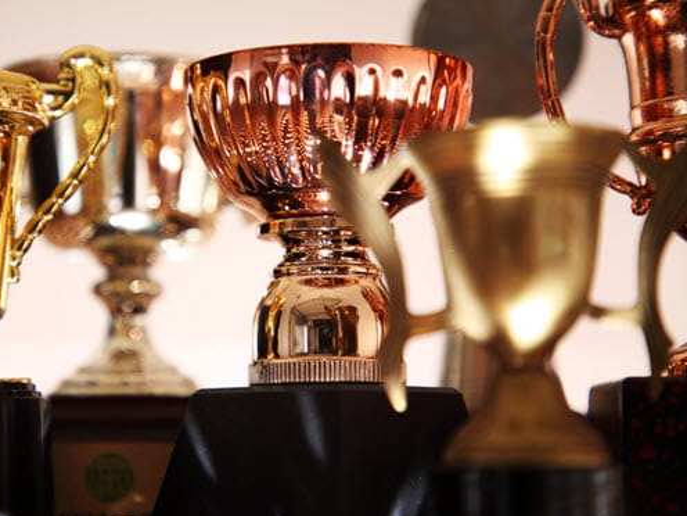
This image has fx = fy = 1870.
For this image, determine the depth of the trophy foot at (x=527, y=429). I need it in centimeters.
48.9
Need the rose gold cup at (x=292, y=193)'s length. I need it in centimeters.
11.3
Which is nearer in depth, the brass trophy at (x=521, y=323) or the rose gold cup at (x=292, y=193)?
brass trophy
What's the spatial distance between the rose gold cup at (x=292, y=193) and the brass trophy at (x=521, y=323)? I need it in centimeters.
16.1
